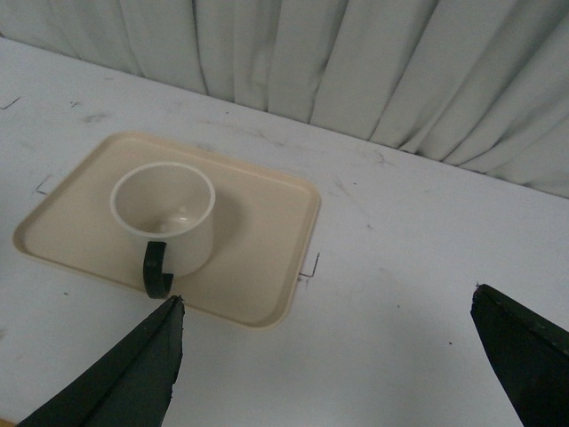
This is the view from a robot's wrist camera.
### What's the distance to the spot at pixel column 1, row 254 from the camera position? No need to be exact. Don't use digits.
three hundred sixty millimetres

### Estimate the distance from the camera to the spot at pixel column 385, row 290. No need to be exact. Don't use digits.
four hundred six millimetres

### From the camera, how far is the spot at pixel column 20, row 405? No need to be exact. Don't use digits.
two hundred eighty-six millimetres

